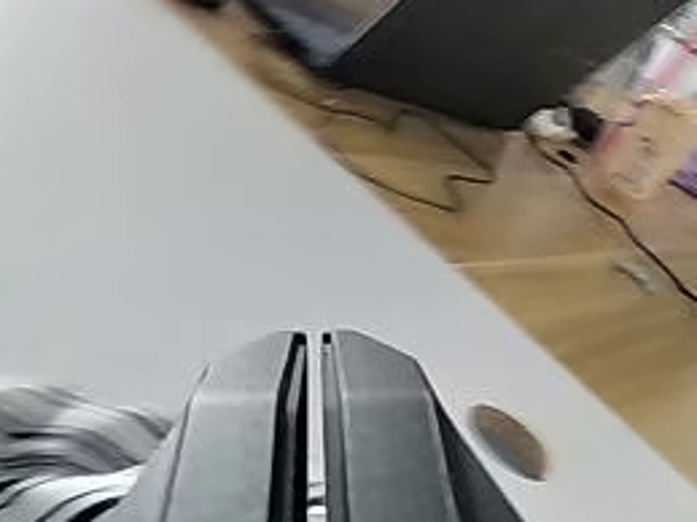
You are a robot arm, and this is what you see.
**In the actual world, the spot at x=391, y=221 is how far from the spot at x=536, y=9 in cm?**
Approx. 33.6 centimeters.

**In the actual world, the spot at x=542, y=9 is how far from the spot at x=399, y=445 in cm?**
Approx. 78.7 centimeters.

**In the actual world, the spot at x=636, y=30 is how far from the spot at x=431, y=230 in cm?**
Approx. 43.6 centimeters.

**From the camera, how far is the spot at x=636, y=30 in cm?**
Approx. 89.1 centimeters.

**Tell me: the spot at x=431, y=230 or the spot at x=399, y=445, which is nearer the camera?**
The spot at x=399, y=445.

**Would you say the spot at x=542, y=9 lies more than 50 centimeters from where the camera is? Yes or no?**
Yes.

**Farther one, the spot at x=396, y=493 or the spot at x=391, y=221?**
The spot at x=391, y=221.

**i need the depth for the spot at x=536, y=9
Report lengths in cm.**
Approx. 79.2 centimeters.

